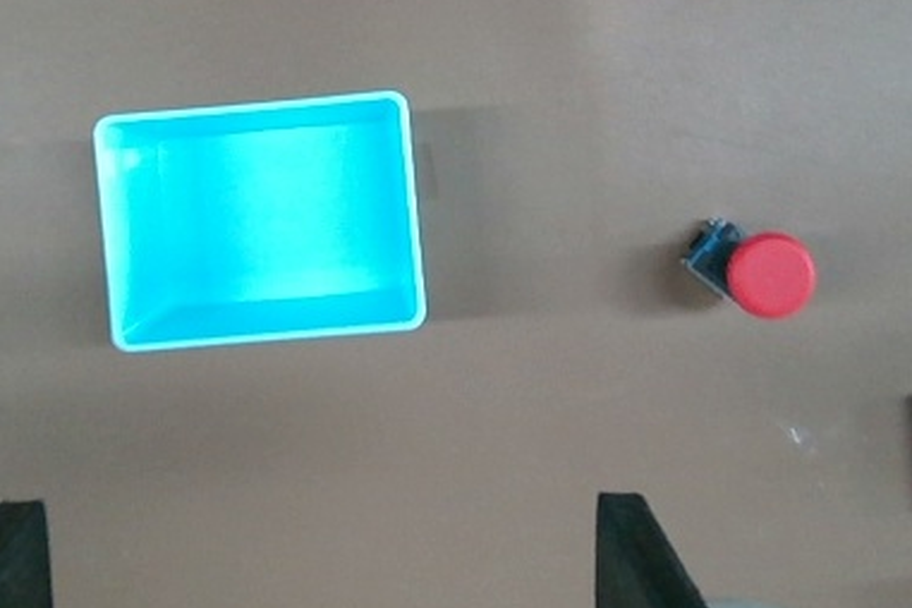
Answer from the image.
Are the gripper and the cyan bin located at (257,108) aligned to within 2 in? Nope.
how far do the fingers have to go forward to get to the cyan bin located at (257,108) The cyan bin located at (257,108): 27.0 cm.
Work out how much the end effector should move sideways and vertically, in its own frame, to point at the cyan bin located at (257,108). Go 4.9 cm to the left and 6.6 cm up.
